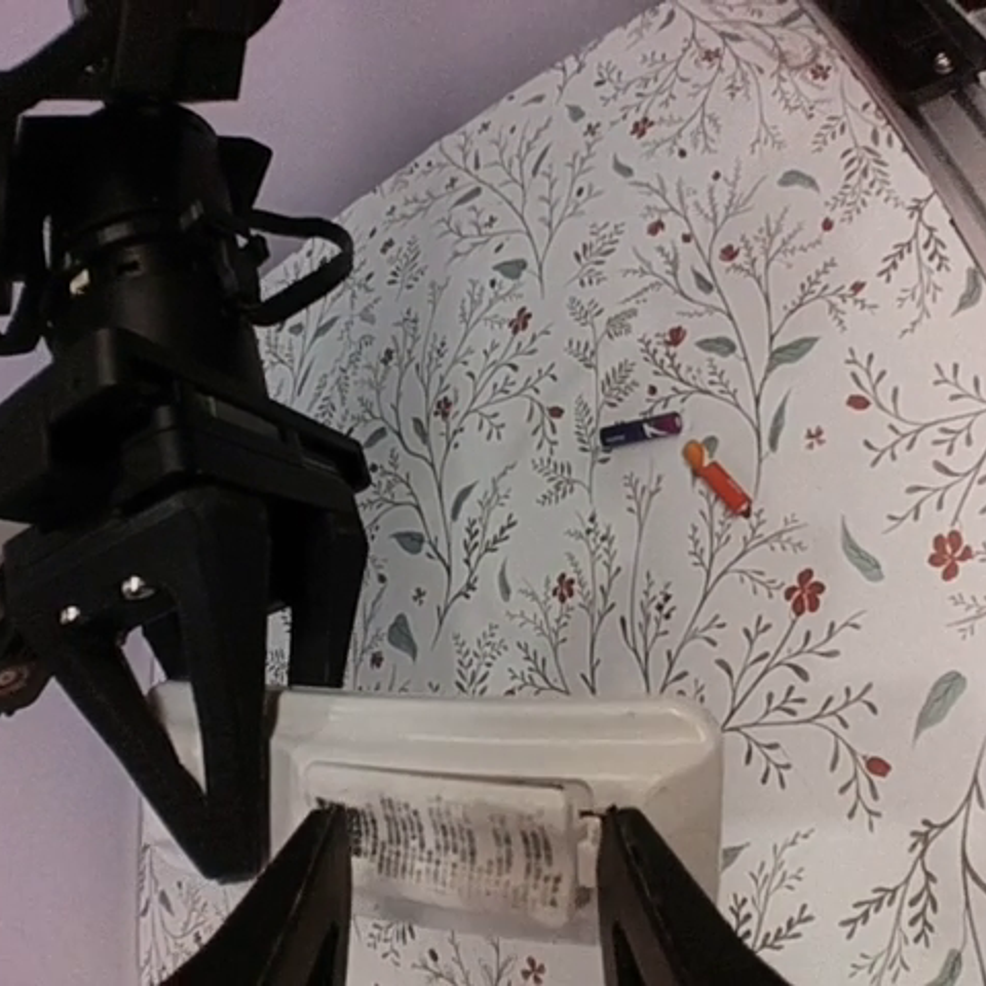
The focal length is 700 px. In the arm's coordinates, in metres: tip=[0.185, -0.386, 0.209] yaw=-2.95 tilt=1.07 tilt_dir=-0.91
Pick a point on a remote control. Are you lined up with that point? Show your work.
Remote control: at (510, 746)
Going straight down, the gripper lands at: (549, 839)
Gap right in the picture ≈ -0.007 m
Gap up in the picture ≈ 0.017 m
Picture right, in the arm's axes = (cos(yaw), sin(yaw)) = (cos(-2.95), sin(-2.95)) = (-0.982, -0.190)
Picture up, in the arm's axes = (-sin(yaw), cos(yaw)) = (0.190, -0.982)
Move = gap right × picture right + gap up × picture up = -0.007 × (-0.982, -0.190) + 0.017 × (0.190, -0.982) = (0.010, -0.015) m
Target = tip + move = (0.185, -0.386) + (0.010, -0.015) = (0.195, -0.401) m
Length of the move = √(0.010² + (-0.015)²) = 0.018 m
Lined up (within 0.02 m)? 0.018 < 0.02, so yes
